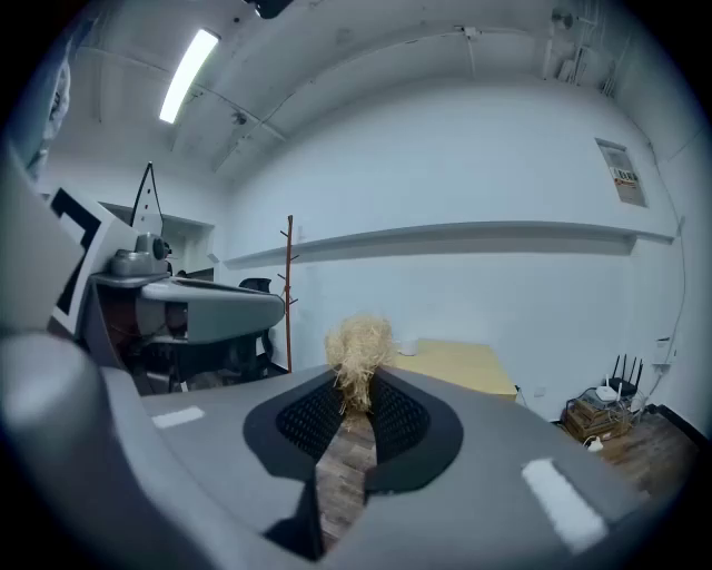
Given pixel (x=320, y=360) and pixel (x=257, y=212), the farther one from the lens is pixel (x=257, y=212).
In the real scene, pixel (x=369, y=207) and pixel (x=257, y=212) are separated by 1.64 m, point to point.
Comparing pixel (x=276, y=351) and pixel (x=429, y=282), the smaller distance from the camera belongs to pixel (x=429, y=282).
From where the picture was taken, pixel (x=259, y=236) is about 1.83 m away.
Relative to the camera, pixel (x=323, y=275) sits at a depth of 1.52 m.
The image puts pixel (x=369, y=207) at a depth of 1.15 m.
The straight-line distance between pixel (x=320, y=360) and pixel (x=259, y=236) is 1.58 m.
